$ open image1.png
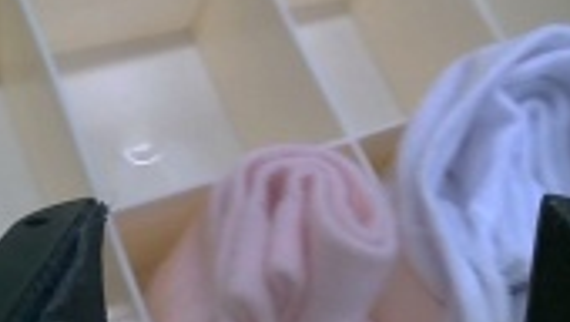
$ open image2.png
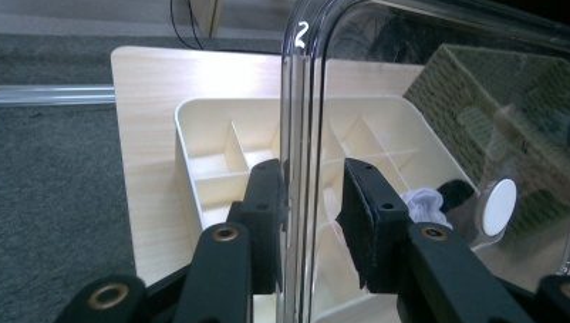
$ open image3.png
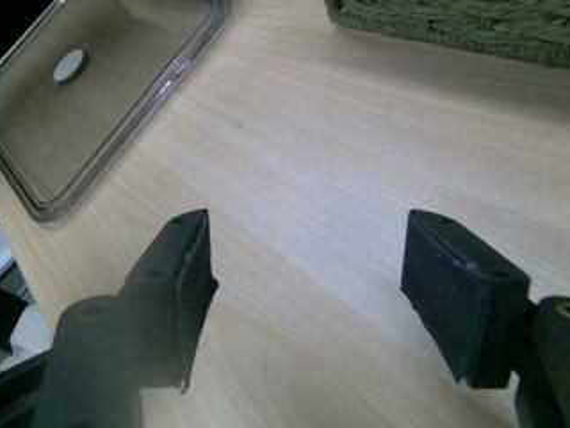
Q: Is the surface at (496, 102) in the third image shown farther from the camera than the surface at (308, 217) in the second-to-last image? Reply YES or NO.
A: YES
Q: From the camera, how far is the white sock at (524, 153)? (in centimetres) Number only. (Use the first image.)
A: 15.9
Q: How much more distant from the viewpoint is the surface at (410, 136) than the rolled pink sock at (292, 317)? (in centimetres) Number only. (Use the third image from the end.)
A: 2.6
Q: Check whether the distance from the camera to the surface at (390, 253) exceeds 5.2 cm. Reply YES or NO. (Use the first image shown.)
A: YES
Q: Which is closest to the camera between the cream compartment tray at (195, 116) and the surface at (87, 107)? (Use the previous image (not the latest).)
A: cream compartment tray at (195, 116)
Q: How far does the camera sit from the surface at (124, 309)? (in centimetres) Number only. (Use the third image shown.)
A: 6.7
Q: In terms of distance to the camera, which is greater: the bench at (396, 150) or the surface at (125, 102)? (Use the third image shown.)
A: surface at (125, 102)
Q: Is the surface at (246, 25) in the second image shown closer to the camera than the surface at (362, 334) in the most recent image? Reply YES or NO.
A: NO
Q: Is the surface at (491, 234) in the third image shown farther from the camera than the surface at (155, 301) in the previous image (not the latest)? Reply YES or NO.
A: YES
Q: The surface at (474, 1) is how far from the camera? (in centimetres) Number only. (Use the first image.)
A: 19.7
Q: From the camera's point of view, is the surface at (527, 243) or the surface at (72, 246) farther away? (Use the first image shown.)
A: surface at (527, 243)
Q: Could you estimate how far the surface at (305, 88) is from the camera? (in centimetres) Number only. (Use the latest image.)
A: 20.3
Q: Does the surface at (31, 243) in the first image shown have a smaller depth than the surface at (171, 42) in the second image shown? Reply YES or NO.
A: YES
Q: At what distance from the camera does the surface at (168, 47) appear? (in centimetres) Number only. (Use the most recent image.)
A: 27.9
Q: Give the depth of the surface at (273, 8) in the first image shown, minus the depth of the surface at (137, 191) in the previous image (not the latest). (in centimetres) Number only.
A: -11.1
